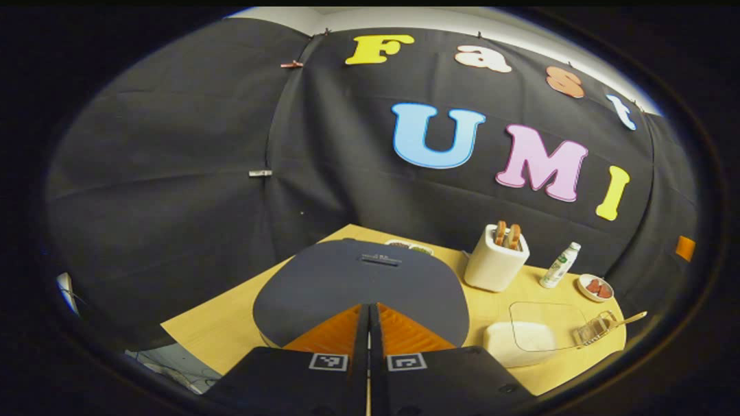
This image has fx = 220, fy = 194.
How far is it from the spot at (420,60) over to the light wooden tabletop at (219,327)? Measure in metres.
1.112m

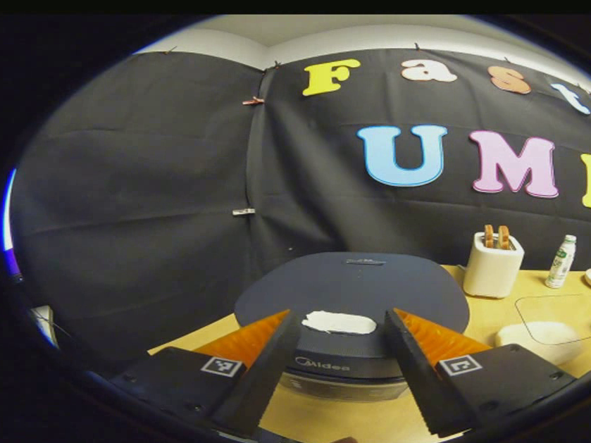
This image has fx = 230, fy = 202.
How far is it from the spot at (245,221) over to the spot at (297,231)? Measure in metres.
0.274m

